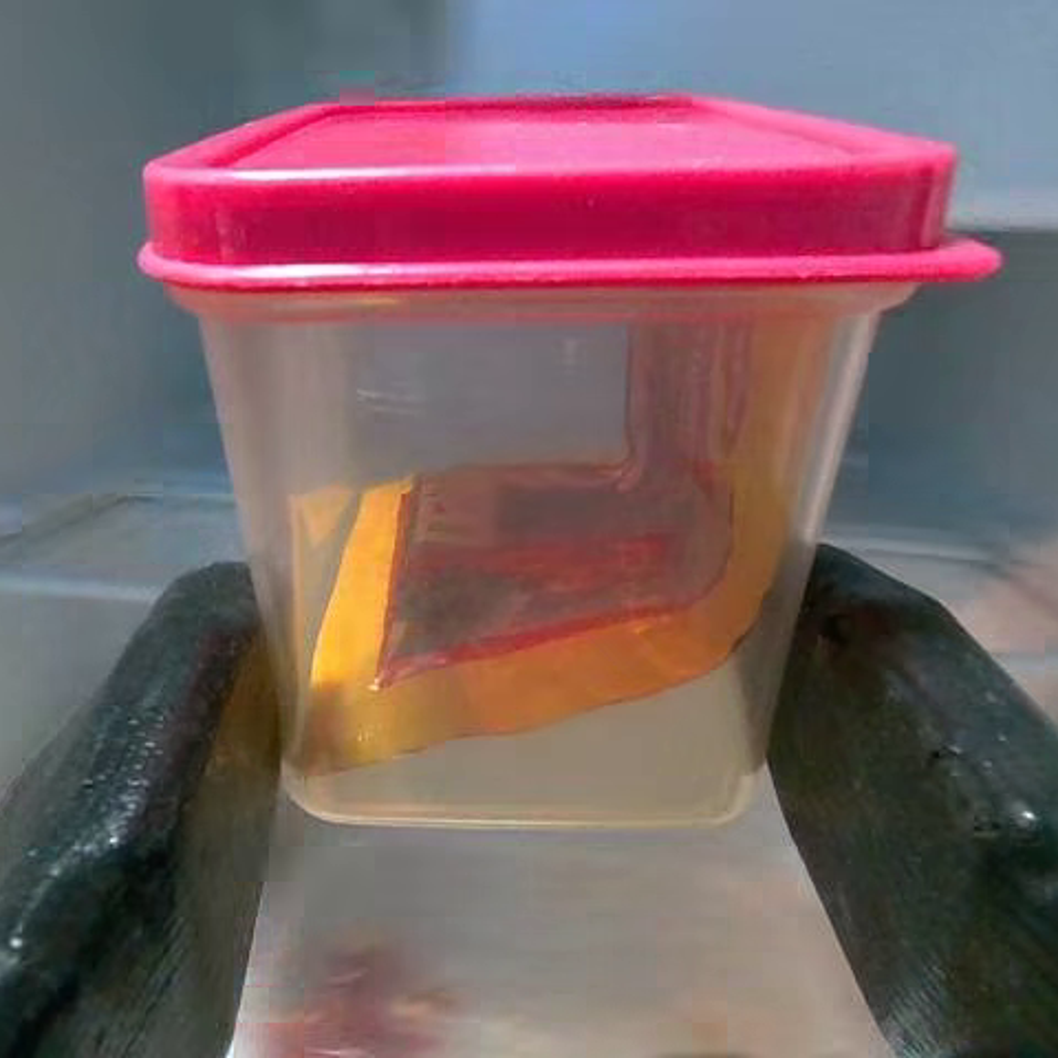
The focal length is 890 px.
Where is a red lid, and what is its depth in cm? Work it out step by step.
Location: (668, 188)
Opposite edges: (147, 198), (947, 186)
Span in pixels = sqrt((947 - 147)**2 + (198 - 186)**2) = 800 px
Physical span ~ 5.5 cm
Depth = focal length * physical span / span in pixels = 890 * 5.5 / 800 = 6.1 cm
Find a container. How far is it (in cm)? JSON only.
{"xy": [609, 252], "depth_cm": 6.0}
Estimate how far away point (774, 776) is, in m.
0.091
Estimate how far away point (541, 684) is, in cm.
8.5
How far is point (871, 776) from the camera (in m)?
0.070
